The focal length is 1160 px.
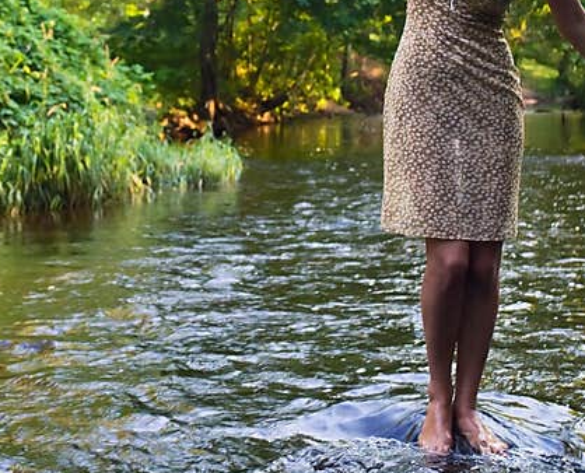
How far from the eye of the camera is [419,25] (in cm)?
361

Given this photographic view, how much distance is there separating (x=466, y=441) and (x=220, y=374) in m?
1.30

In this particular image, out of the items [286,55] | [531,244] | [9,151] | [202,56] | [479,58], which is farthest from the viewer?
[286,55]

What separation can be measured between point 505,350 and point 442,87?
1.88 metres

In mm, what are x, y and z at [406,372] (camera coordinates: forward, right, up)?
(4709, 458, -545)

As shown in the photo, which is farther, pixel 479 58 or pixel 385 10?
pixel 385 10

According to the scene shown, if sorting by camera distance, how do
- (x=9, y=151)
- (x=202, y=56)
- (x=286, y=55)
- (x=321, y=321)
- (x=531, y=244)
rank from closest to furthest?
(x=321, y=321) → (x=531, y=244) → (x=9, y=151) → (x=202, y=56) → (x=286, y=55)

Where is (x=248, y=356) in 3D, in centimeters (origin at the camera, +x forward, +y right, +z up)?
(500, -19, -51)

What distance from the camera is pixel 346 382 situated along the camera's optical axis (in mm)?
4551

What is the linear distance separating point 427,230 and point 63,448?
134 centimetres

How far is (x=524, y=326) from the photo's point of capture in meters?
5.64

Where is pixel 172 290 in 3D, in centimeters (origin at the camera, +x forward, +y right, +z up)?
(657, -68, -30)

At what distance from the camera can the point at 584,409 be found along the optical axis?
4159mm

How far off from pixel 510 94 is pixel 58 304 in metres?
3.25

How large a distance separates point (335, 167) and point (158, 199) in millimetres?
4359

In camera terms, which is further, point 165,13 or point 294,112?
point 294,112

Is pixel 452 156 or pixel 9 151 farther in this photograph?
pixel 9 151

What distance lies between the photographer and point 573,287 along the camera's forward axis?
6.67m

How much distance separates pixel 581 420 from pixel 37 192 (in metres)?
7.42

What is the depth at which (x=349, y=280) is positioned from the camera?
6.98 metres

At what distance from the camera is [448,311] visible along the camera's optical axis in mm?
3682

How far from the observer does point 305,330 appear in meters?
5.51

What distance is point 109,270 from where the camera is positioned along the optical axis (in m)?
7.25
